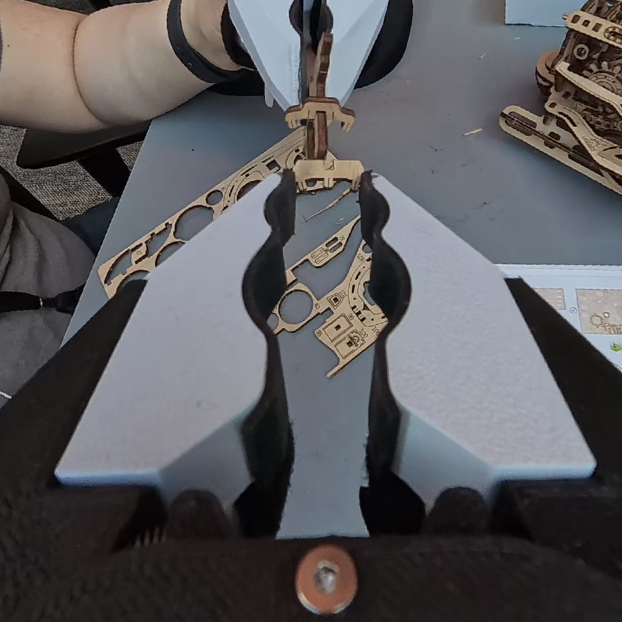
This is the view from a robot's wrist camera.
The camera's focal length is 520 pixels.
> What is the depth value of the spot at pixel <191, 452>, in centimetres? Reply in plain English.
From where the picture was taken, the spot at pixel <191, 452> is about 7.1 centimetres away.
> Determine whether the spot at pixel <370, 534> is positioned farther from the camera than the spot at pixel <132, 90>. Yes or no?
no
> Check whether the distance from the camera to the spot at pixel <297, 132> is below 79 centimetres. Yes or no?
yes
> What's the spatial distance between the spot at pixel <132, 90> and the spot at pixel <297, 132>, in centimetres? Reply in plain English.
The vector from the spot at pixel <132, 90> to the spot at pixel <297, 132> has a length of 13.8 centimetres.
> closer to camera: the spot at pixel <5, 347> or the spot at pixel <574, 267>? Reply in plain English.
Out of the spot at pixel <5, 347> and the spot at pixel <574, 267>, closest to the camera is the spot at pixel <574, 267>.
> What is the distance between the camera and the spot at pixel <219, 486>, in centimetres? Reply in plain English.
The distance between the camera and the spot at pixel <219, 486> comes out to 7.5 centimetres.
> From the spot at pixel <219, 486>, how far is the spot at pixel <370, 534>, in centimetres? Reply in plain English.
The vector from the spot at pixel <219, 486> to the spot at pixel <370, 534> has a length of 21.0 centimetres.
